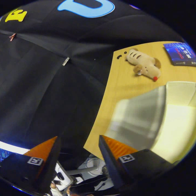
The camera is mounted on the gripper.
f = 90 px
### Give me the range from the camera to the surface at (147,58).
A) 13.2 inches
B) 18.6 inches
A

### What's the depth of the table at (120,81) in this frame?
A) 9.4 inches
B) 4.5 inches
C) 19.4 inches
C

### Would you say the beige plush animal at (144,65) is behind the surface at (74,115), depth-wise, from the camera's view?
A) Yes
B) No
B

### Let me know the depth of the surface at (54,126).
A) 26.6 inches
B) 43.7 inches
A

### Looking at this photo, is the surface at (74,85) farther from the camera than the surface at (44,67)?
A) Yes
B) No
A

